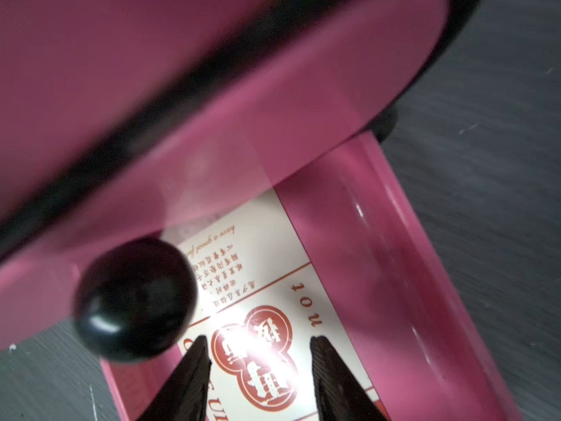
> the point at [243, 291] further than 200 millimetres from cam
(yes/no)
no
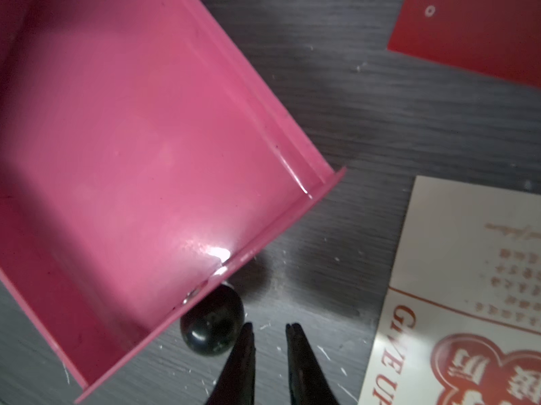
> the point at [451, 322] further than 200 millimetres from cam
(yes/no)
no
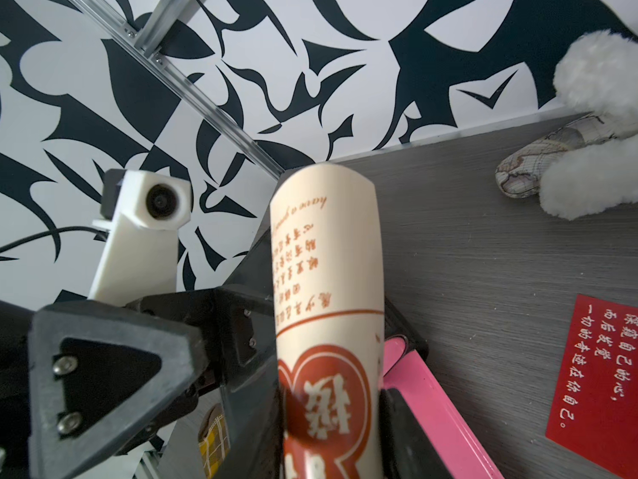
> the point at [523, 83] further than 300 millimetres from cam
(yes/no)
yes
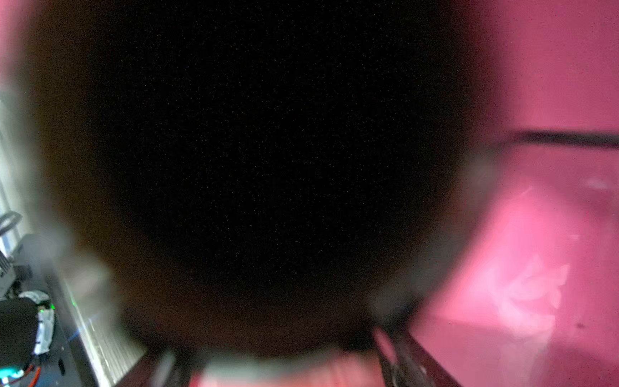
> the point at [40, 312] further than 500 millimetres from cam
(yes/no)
no
